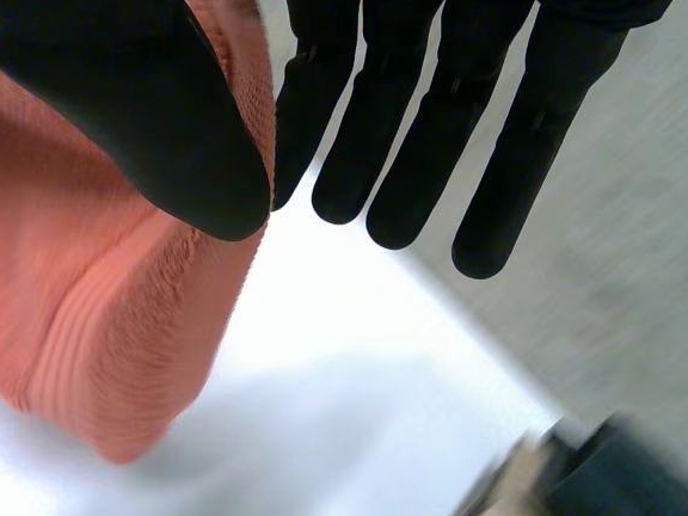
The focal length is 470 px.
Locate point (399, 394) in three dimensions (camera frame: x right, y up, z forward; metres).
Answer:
(0.054, -0.133, 0.458)

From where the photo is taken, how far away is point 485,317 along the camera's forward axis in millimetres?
683

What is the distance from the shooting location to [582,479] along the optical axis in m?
0.253

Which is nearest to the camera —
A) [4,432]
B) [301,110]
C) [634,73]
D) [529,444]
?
[301,110]

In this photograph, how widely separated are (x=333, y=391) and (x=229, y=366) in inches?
3.77

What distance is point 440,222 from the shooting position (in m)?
0.695

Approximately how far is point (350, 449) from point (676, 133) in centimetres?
49.9

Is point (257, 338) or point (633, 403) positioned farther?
point (633, 403)

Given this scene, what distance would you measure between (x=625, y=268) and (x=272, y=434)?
480 millimetres

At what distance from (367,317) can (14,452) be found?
35.1 centimetres

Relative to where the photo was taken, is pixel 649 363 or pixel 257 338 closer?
pixel 257 338

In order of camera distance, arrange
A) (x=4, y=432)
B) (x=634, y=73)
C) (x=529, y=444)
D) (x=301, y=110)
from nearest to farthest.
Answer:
1. (x=301, y=110)
2. (x=4, y=432)
3. (x=529, y=444)
4. (x=634, y=73)

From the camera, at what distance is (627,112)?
55.6 centimetres

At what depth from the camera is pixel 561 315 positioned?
629 mm

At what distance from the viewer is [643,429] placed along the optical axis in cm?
60.1

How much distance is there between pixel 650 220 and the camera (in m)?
0.561

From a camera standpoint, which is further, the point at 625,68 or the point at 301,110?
the point at 625,68

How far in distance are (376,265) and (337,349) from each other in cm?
21.2

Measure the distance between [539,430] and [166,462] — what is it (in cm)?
46.2

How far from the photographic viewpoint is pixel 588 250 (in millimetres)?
601

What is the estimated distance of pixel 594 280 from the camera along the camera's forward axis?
602 mm

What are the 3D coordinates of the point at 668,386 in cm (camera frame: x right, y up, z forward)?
(39.7, -15.7, 57.9)

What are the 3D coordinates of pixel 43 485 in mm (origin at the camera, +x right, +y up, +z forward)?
(-154, -117, 235)
